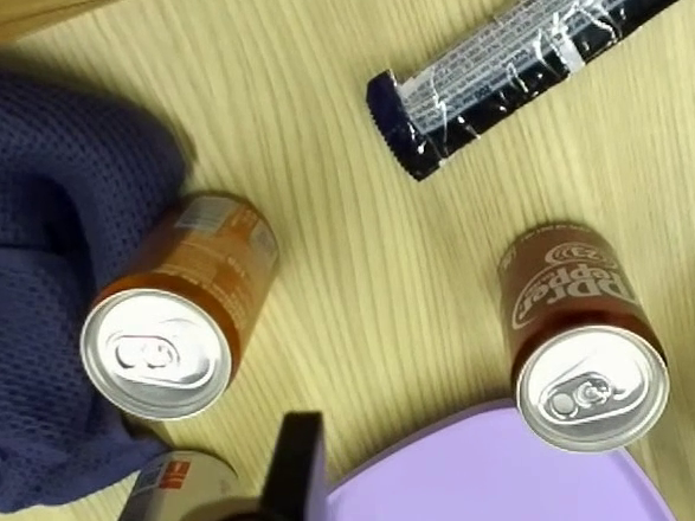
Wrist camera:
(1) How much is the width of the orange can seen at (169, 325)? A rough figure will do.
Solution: About 5 centimetres across.
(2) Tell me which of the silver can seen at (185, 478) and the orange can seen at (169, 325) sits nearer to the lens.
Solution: The orange can is closer to the camera.
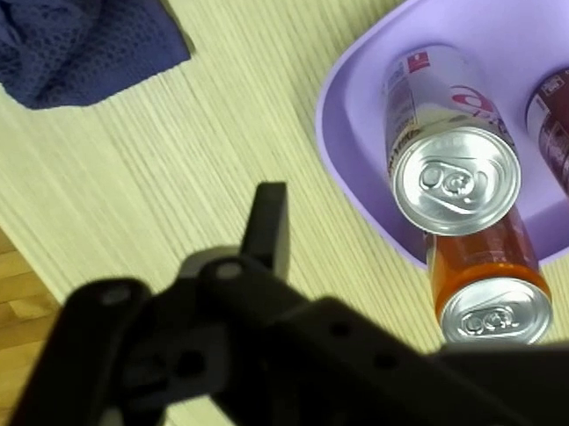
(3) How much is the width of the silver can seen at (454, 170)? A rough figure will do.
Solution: About 5 centimetres across.
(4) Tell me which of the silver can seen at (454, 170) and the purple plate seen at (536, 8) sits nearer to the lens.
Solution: The silver can is closer to the camera.
